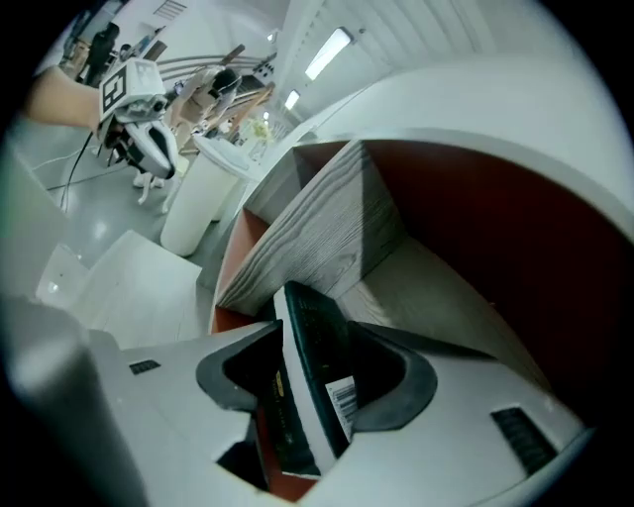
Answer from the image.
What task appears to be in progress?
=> Handling a book at a shelf
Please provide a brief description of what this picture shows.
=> A fisheye view from a gripper shows its dark jaws around a dark book with a barcode, beside a grey wood-grain compartment with reddish-brown panels, in a bright room where another handheld device is visible.
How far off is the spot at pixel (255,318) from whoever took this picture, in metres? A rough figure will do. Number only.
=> 0.17
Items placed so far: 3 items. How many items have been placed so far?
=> 3 items
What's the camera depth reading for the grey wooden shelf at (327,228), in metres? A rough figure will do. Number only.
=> 0.14
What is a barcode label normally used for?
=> Identifying a product by scanning
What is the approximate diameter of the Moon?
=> About 3,474 kilometres
